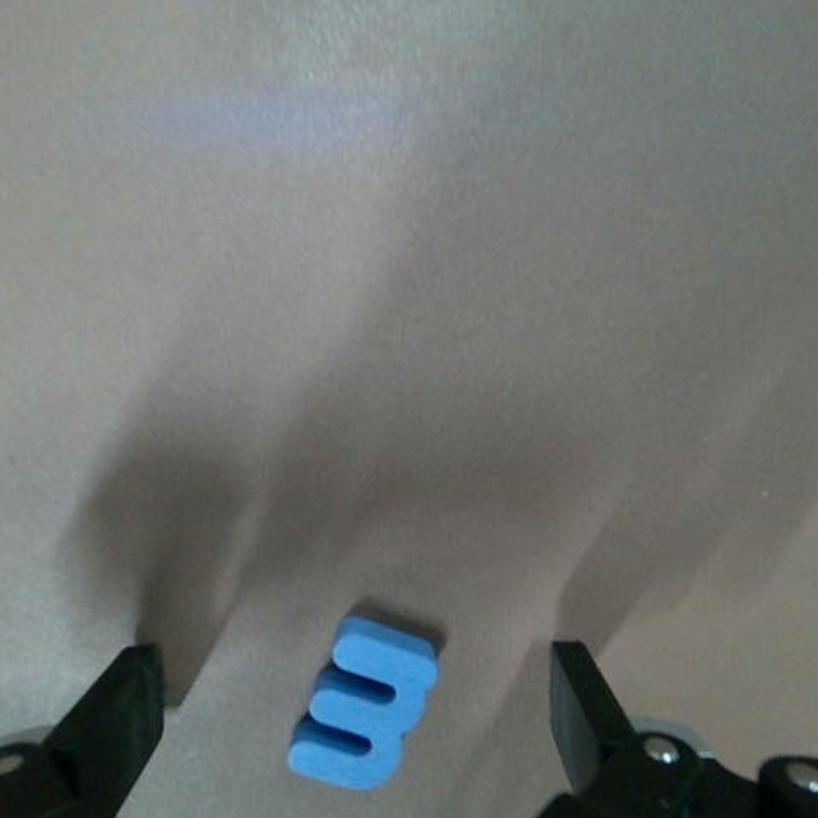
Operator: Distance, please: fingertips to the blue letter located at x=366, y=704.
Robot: 0.019 metres
